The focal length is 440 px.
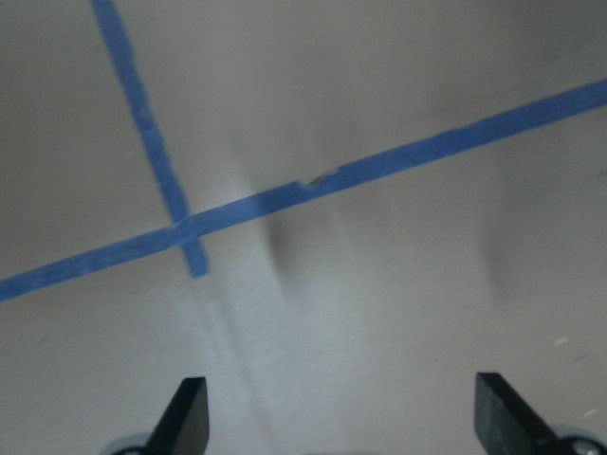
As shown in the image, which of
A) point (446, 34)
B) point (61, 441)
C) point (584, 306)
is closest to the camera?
point (446, 34)

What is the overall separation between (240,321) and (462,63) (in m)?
0.146

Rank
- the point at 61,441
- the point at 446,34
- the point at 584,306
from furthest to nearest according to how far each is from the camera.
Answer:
the point at 61,441, the point at 584,306, the point at 446,34

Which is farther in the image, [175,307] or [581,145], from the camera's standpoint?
[175,307]

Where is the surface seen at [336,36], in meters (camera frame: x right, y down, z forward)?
(0.012, -0.076, 0.174)

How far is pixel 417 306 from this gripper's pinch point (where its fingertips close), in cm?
5.8

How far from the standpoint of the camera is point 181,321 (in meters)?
0.207

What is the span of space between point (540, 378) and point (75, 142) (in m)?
0.233

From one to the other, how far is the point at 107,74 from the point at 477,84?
0.151 m

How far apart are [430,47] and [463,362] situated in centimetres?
13.8

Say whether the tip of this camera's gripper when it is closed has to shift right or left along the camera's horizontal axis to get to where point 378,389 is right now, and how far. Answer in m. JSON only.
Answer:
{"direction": "right", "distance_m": 0.023}

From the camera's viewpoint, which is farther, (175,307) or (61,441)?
(61,441)

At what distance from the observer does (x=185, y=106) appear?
18.4 centimetres

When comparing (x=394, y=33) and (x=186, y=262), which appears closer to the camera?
(x=394, y=33)

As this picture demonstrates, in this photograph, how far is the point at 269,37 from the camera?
0.176 metres

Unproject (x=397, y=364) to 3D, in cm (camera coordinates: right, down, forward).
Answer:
(4.3, 6.4, 20.5)

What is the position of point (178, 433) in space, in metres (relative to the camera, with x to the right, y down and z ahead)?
(-0.033, 0.053, 0.114)

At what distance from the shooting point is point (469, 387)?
20.5 centimetres

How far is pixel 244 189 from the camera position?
19.1 cm

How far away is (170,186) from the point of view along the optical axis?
19.3 centimetres

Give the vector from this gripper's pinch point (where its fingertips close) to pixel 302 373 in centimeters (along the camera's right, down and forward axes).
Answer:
(-1.3, 1.2, 4.9)

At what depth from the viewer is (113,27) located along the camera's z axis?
0.179 metres

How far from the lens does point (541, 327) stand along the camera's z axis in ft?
0.643

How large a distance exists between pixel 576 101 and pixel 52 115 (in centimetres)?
21.6

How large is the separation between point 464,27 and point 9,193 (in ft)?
0.679

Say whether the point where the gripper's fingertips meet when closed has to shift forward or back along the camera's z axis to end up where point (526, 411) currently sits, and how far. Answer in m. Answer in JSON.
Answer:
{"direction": "back", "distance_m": 0.042}

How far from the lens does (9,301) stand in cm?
21.1
